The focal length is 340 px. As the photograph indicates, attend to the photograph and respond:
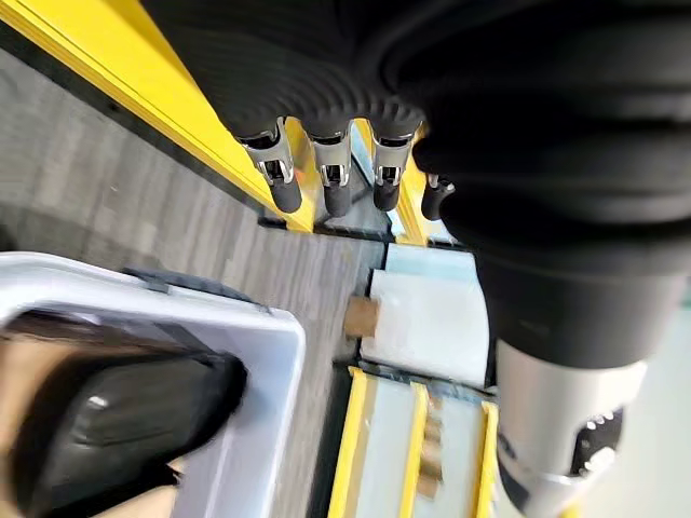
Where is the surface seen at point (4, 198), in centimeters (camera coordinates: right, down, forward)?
(-50.3, -11.7, 48.4)

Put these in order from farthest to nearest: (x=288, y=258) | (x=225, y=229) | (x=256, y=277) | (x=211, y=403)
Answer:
(x=288, y=258), (x=256, y=277), (x=225, y=229), (x=211, y=403)

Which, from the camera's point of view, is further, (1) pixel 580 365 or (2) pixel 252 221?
(2) pixel 252 221

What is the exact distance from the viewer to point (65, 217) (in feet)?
1.842

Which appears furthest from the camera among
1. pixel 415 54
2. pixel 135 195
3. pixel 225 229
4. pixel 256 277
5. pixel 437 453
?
pixel 437 453

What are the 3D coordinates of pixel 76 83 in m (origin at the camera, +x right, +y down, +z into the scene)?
(-0.461, -0.326, 0.561)

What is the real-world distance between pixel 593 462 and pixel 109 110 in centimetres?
80.8

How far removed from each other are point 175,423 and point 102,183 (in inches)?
18.58

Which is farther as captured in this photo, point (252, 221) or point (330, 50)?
point (252, 221)

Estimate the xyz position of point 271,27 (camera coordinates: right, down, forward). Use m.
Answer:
(-0.015, -0.045, 0.061)

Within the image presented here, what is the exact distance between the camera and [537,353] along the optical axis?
6.6 centimetres

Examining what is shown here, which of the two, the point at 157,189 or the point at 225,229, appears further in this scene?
the point at 225,229

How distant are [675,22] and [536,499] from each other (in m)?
0.095

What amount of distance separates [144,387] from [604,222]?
408 mm

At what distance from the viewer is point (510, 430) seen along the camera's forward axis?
80mm

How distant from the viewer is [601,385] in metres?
0.063

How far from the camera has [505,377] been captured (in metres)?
0.076

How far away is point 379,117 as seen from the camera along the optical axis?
9.4 cm

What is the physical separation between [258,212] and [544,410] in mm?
1026

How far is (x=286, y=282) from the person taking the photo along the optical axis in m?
1.189

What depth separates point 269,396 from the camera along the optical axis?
508 millimetres

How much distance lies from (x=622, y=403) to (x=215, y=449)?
552mm

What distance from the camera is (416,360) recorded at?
5.554 ft
